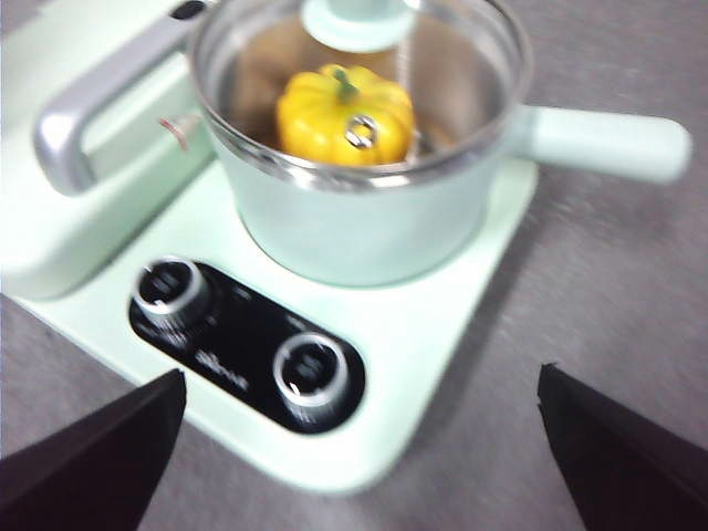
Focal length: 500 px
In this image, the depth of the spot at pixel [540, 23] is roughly 50.0cm.
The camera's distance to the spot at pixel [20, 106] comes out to 29.9cm.
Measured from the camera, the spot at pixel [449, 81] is 27.4cm away.
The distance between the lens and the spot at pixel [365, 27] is 21.7cm.
